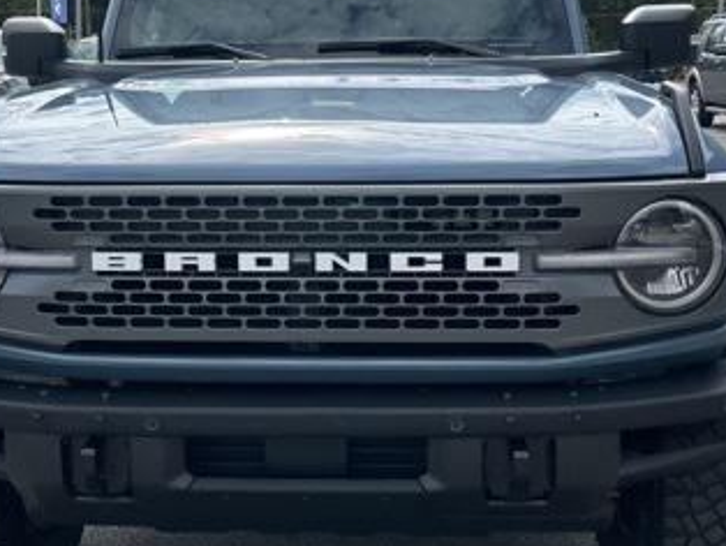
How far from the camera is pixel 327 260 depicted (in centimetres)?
242

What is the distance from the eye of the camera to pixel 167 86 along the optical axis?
3.34 m

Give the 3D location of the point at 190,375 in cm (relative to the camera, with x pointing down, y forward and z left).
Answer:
(21, 245, 35)

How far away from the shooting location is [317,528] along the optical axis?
2.55 meters

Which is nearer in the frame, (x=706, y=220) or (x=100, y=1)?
(x=706, y=220)

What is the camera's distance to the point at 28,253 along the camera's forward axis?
2490 millimetres

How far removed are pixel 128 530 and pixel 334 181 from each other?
1.82 meters

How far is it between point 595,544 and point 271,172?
1.83 m

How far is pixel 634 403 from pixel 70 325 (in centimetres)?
115

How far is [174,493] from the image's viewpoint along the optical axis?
2.46 metres

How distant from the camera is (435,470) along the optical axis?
2430mm

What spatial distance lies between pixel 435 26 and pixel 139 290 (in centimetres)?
184

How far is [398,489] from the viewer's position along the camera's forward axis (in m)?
2.44

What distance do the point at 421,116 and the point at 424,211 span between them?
1.48 ft

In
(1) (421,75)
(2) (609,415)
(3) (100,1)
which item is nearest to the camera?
(2) (609,415)

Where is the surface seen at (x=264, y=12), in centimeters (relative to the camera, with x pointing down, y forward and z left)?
(-87, 400, 33)

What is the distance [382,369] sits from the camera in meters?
2.43

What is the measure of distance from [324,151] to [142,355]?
1.85 ft

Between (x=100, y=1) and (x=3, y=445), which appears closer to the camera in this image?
(x=3, y=445)

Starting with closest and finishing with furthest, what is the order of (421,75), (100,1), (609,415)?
(609,415), (421,75), (100,1)

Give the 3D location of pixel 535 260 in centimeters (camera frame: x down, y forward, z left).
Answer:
(-3, 245, -34)

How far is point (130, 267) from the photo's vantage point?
8.04ft
